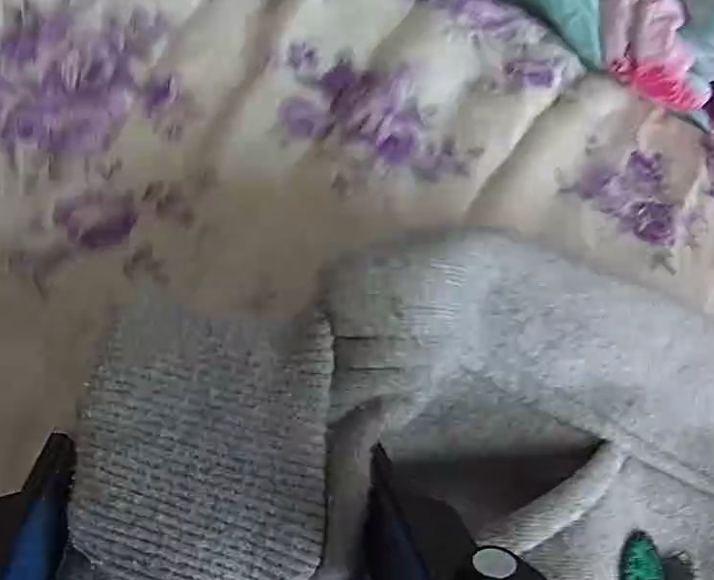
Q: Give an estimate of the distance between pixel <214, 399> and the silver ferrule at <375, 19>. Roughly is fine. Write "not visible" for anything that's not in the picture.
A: not visible
Q: Do you think the ribbed grey cuff at <205, 434> or pixel <299, 275> is closer to the camera? Write "not visible" for anything that's not in the picture.
A: the ribbed grey cuff at <205, 434>
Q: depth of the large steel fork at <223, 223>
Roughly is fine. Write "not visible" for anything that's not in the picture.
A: not visible
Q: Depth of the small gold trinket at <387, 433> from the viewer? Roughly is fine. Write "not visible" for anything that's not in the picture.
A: not visible
